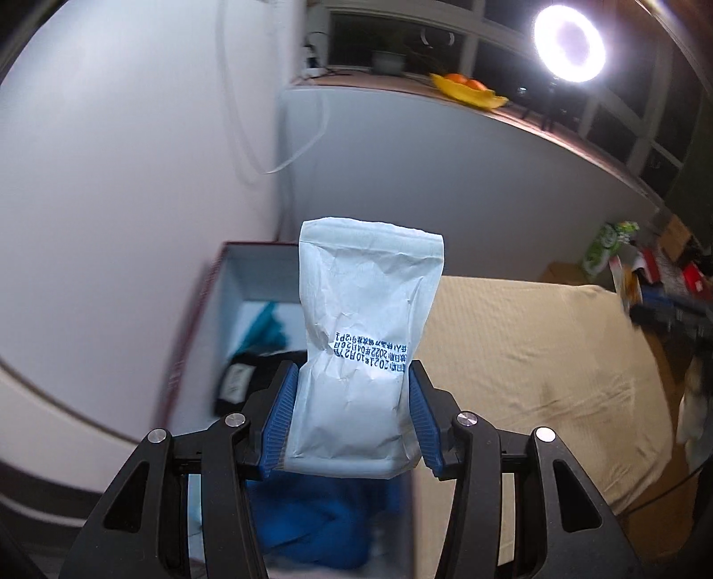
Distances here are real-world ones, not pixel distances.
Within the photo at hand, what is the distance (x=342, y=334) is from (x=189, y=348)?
0.152 metres

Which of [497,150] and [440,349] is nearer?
[440,349]

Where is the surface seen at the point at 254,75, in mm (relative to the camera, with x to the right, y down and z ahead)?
(-146, -328, 292)

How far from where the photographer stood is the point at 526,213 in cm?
69.7

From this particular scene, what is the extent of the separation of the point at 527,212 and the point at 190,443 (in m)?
0.917

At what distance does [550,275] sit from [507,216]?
363 millimetres

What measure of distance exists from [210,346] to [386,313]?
19.2cm

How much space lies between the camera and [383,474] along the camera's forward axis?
0.102 m

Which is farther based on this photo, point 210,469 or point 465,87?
point 465,87

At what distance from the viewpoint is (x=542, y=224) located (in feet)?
2.370

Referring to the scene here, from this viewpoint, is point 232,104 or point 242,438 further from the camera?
point 232,104

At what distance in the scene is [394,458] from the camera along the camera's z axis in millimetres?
105

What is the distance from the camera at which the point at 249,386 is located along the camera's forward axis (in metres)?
0.250

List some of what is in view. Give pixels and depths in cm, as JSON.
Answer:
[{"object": "open red box", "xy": [214, 285], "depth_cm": 24.4}, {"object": "white pouch", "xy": [366, 339], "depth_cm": 12.4}]

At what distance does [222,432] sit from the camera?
6.9 cm

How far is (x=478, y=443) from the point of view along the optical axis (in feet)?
0.216

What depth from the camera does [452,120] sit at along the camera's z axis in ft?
1.669

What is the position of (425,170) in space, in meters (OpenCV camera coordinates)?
(0.182, -0.311, 0.616)
